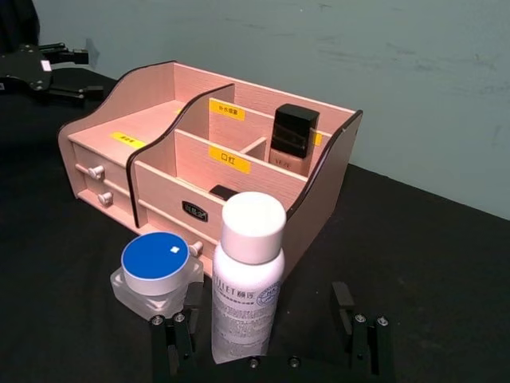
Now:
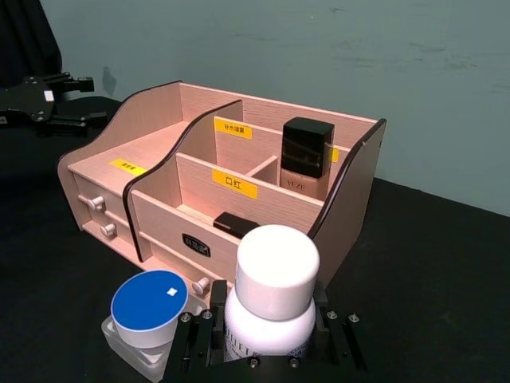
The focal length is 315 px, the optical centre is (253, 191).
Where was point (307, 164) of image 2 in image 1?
[294, 146]
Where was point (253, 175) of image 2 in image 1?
[245, 153]
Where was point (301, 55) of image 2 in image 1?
[289, 45]
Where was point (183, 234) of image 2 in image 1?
[183, 202]
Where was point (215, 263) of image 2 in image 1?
[211, 227]
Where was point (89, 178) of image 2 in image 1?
[91, 148]
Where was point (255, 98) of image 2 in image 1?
[247, 83]
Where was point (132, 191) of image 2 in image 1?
[135, 162]
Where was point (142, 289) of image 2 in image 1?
[147, 246]
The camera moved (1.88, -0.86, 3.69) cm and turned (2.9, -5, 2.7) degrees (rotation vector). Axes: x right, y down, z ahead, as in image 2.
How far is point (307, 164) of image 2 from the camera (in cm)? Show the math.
Match in image 1: (294, 146)
Lens distortion: small
Corrected for the turn = (294, 146) rotated by (-2.9, 5, -2.7) degrees = (320, 159)
Shift in x = 320 - 307 = 13 px
Pixels from centre = 320 - 253 = 67 px
Depth = (focal length * move right - pixels from centre * move ahead) / shift = (315 * 1.88 - 67 * 3.69) / 13 = (592.2 - 247.23) / 13 = 344.97 / 13 = 26.5 cm
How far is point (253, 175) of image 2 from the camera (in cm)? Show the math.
Match in image 1: (245, 153)
Lens distortion: small
Corrected for the turn = (245, 153) rotated by (-2.9, 5, -2.7) degrees = (271, 169)
Shift in x = 271 - 253 = 18 px
Pixels from centre = 271 - 253 = 18 px
Depth = (focal length * move right - pixels from centre * move ahead) / shift = (315 * 1.88 - 18 * 3.69) / 18 = (592.2 - 66.42) / 18 = 525.78 / 18 = 29.2 cm
